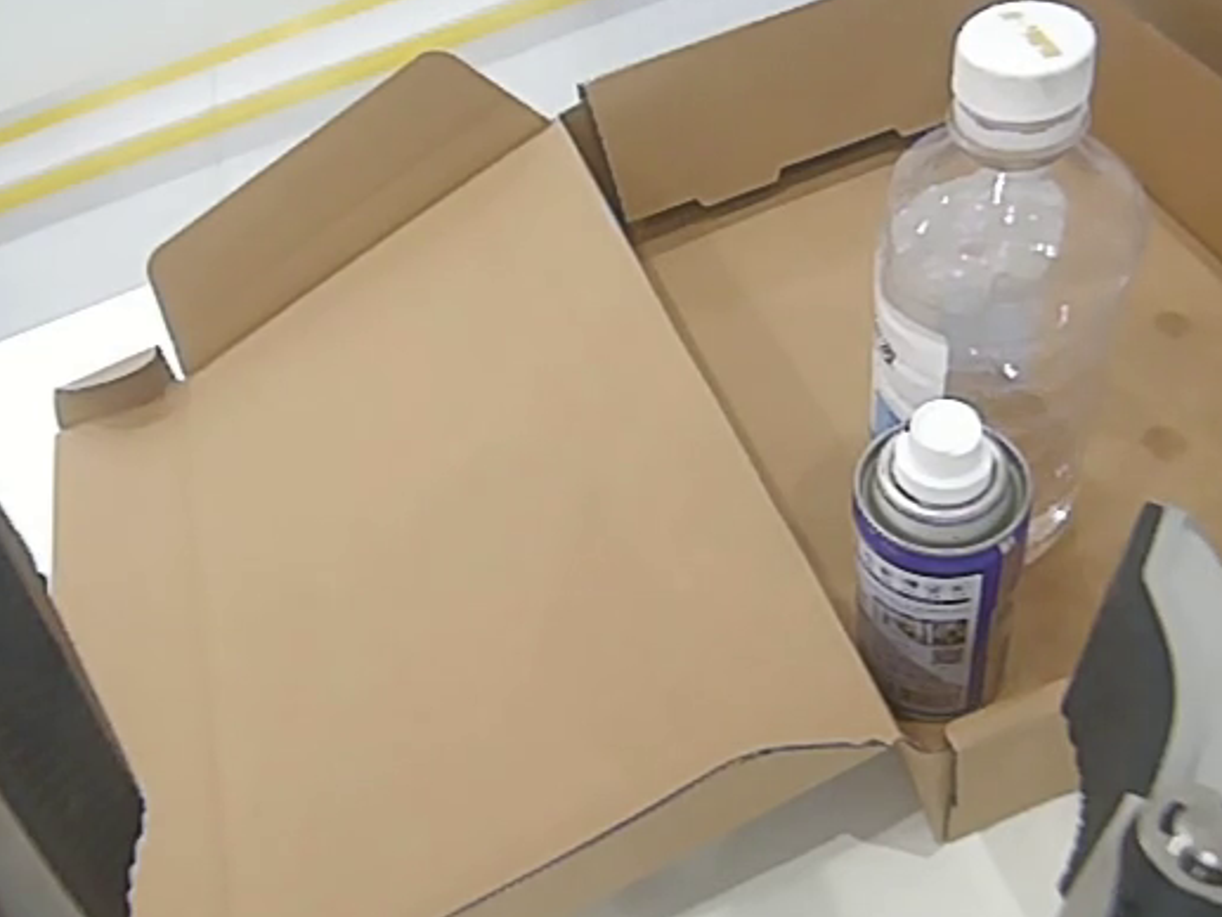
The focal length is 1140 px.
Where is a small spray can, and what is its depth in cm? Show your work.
Location: (944, 502)
Edge pixels: (859, 560), (1022, 560)
Span in the image = 1022 − 859 = 163 px
Real span ≈ 4.0 cm
Depth = focal length × real span / span in the image = 1140 × 4.0 / 163 = 28.0 cm
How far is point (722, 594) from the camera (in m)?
0.32
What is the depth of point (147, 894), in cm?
36.1
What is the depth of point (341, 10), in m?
2.40
